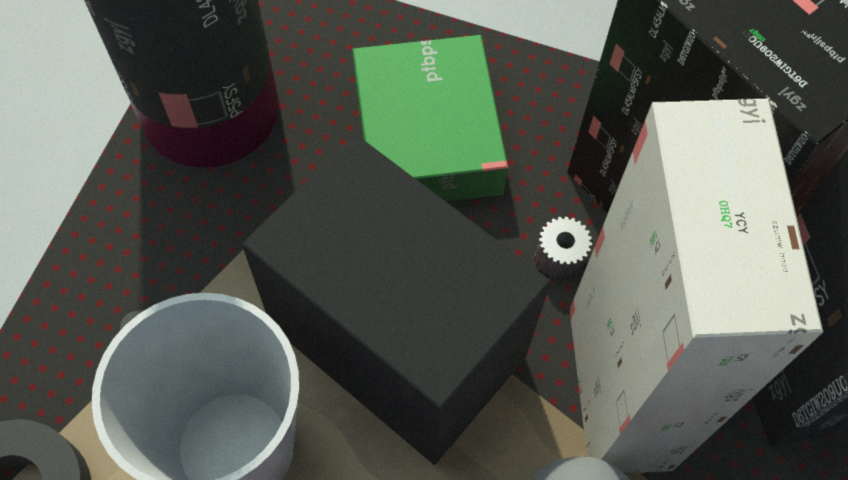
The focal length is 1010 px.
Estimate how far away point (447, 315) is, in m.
0.40
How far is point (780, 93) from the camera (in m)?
0.37
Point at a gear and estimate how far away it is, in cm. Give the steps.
Pixel: (562, 249)
Endpoints: (554, 280), (571, 219)
Size in the image = √((571 − 554)² + (280 − 219)²) = 63 px
Physical size ≈ 3.2 cm
Distance from the camera = focal length × physical size ÷ size in the image = 1010 × 3.2 ÷ 63 = 51.3 cm
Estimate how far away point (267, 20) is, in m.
0.58
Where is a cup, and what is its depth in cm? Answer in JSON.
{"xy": [198, 392], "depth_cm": 46.8}
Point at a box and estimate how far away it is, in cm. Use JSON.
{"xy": [396, 295], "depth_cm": 40.4}
